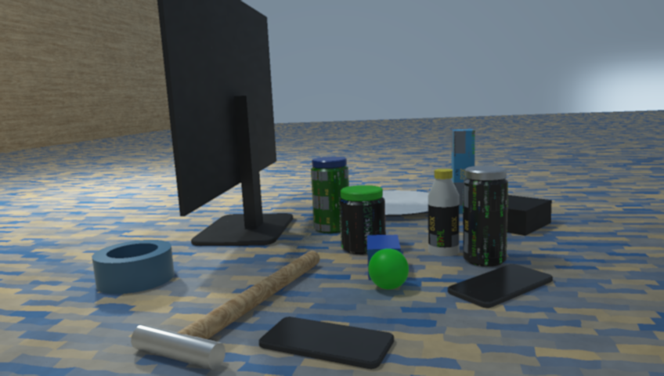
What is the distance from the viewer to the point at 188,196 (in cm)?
72.8

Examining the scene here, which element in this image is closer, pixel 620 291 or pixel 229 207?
pixel 620 291

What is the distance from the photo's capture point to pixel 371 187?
33.68 inches

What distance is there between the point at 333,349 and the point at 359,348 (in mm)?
27

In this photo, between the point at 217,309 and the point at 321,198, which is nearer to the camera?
the point at 217,309

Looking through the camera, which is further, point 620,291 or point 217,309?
point 620,291

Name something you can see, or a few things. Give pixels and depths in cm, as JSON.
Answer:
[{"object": "ball", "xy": [388, 269], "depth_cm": 65.4}, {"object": "phone", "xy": [499, 285], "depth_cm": 65.8}, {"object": "hammer", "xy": [217, 320], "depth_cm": 56.5}, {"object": "jar", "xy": [361, 216], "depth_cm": 81.7}]

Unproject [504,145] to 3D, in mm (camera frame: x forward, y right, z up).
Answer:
(2361, 842, 208)

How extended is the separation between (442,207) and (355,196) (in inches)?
5.73

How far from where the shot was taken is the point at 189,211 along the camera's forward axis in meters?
0.730

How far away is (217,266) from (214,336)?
250 millimetres

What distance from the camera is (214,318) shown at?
0.565 m

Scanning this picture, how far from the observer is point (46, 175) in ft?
6.623

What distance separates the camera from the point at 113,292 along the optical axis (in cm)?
71.1

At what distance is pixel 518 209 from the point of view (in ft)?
2.956

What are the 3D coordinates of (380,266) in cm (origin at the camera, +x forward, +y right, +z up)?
(65.8, 6.7, -10.7)

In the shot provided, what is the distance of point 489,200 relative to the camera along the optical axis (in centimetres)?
72.6

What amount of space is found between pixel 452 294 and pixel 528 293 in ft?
0.335
